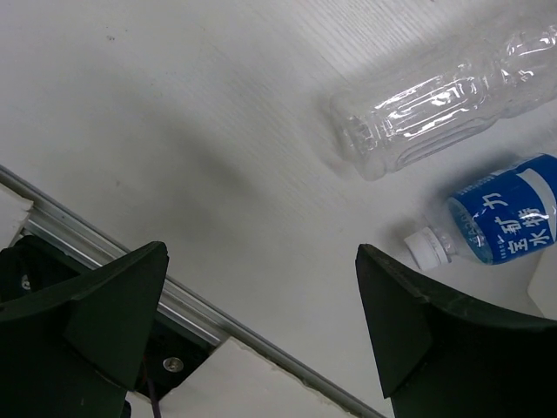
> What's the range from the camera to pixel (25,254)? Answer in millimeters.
290
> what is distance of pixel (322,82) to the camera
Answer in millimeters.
245
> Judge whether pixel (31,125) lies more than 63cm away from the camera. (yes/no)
No.
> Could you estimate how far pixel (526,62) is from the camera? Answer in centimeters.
24.1
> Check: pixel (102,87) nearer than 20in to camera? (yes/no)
Yes.
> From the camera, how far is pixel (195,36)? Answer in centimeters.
23.3
